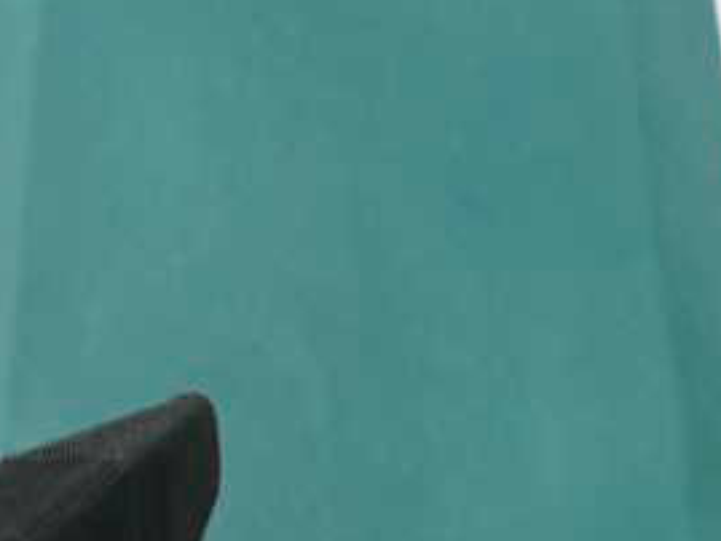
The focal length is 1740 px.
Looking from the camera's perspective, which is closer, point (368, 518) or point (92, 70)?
point (368, 518)

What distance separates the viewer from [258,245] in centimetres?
37.8

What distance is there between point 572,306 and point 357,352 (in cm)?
4.6

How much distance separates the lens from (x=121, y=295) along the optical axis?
0.374m

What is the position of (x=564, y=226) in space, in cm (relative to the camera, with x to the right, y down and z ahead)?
(4.4, -1.0, 37.7)

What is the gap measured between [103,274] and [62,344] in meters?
0.018

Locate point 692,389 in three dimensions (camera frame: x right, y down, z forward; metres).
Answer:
(0.069, 0.025, 0.357)

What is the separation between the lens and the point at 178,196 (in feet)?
1.262

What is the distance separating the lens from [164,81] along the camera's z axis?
0.399 meters

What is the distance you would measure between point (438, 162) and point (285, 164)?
0.110ft

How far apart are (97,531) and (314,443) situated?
0.757ft

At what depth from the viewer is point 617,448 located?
1.153 feet

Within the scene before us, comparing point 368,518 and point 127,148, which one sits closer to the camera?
point 368,518

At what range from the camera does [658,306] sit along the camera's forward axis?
1.201ft

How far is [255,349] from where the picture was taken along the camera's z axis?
367 millimetres

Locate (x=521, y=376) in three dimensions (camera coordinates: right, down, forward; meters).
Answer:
(0.033, 0.022, 0.360)

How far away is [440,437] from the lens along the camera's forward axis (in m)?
0.355

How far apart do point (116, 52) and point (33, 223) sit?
46 millimetres

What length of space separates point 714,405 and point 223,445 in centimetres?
10.1

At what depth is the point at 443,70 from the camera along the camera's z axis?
1.302ft
